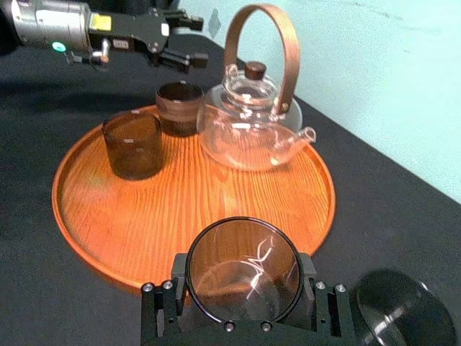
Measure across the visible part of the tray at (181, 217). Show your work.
Physical size ≈ 28.7 cm
Edges: (52, 201), (330, 225)
Size in the image = sqrt((330 - 52)^2 + (225 - 201)^2) = 279 px
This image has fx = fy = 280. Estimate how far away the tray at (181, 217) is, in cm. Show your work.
Distance = focal length * physical size / size in the image = 280 * 28.7 / 279 = 28.8 cm
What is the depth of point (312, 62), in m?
0.53
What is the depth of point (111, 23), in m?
0.36
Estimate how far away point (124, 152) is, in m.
0.31
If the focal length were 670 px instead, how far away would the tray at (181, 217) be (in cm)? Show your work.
Distance = focal length * physical size / size in the image = 670 * 28.7 / 279 = 68.9 cm
